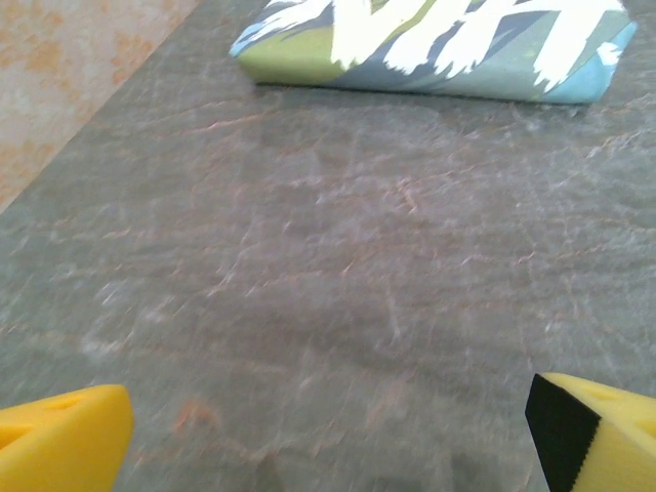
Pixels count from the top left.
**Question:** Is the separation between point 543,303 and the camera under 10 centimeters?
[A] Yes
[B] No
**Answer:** B

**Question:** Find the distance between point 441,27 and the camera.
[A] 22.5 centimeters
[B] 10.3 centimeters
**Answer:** A

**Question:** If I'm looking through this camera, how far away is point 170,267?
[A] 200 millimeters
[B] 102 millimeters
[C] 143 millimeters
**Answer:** A

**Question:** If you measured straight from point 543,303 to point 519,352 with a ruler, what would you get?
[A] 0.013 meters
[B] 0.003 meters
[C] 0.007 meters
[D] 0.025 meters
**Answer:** D

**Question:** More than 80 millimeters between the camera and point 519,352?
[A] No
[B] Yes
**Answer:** B

